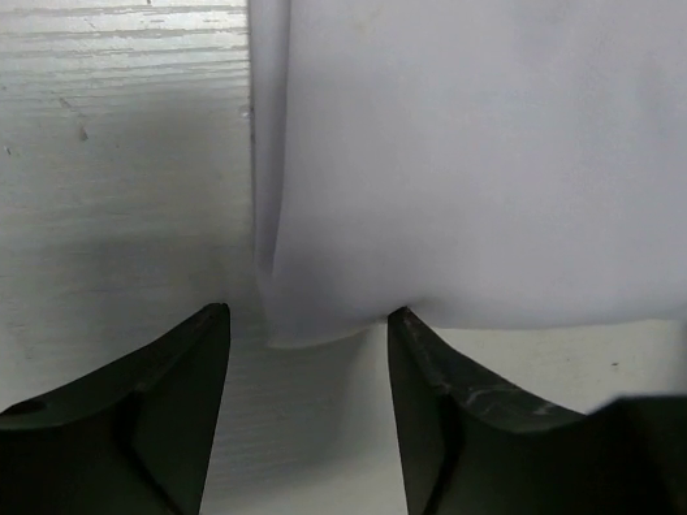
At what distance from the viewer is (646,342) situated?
0.673 feet

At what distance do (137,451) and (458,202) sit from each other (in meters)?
0.109

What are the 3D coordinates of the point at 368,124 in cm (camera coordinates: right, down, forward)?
(0.7, -3.7, 14.2)

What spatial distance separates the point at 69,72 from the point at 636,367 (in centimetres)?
22.3

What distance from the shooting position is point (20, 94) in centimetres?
11.9

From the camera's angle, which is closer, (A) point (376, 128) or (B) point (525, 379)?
(A) point (376, 128)

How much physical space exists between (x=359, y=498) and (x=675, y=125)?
170 millimetres

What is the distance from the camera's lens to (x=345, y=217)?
0.471 feet

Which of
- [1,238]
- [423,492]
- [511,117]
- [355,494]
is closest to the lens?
[423,492]

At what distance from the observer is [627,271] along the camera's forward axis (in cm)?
17.4

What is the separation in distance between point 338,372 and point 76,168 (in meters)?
0.099

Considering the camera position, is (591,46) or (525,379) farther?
(525,379)

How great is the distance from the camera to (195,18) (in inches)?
4.95

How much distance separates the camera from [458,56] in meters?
0.147

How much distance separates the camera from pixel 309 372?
0.165 metres

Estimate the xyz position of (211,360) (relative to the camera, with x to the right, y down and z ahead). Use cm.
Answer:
(-3.2, 2.5, 12.2)

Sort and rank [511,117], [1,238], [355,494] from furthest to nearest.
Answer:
[355,494], [511,117], [1,238]

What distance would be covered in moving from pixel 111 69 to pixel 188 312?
0.068 metres

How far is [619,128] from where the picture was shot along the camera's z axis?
0.169m

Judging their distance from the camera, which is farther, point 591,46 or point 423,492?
point 591,46

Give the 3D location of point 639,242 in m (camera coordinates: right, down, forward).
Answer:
(0.101, -0.005, 0.177)

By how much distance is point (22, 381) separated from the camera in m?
0.139

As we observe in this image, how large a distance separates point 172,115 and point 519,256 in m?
0.109
